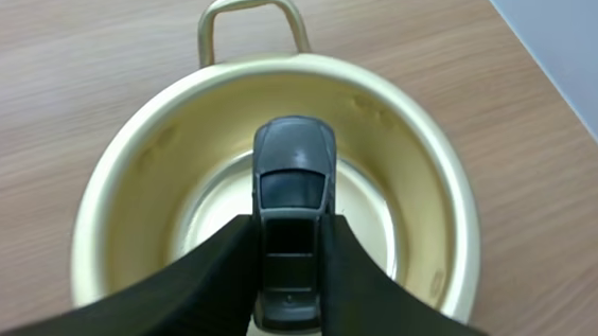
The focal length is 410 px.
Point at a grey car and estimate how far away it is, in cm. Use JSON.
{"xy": [294, 169], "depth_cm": 11.8}
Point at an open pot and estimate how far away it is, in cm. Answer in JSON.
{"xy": [439, 200], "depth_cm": 18.0}
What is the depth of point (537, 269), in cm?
23.7
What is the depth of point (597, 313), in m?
0.228
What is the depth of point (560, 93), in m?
0.299
